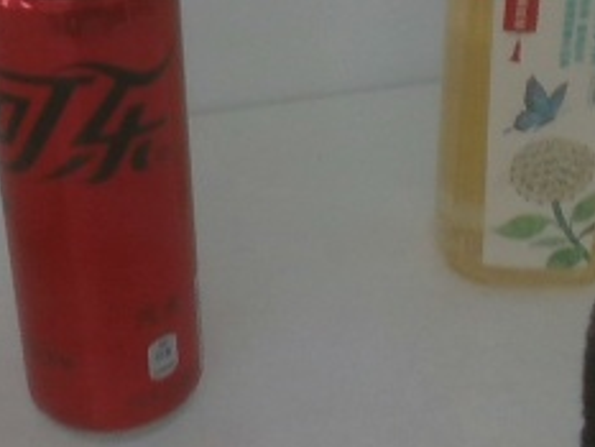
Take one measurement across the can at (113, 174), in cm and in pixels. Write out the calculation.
Actual size ≈ 5.3 cm
Edge pixels: (1, 182), (189, 170)
Size in the image = √((189 − 1)² + (182 − 170)²) = 188 px
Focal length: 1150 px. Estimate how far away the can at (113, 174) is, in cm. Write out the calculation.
Distance from the camera = focal length × actual size ÷ size in the image = 1150 × 5.3 ÷ 188 = 32.4 cm
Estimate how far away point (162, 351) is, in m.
0.342
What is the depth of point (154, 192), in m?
0.317
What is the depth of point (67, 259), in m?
0.319
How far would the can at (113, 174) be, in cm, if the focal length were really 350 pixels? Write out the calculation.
Distance from the camera = focal length × actual size ÷ size in the image = 350 × 5.3 ÷ 188 = 9.9 cm
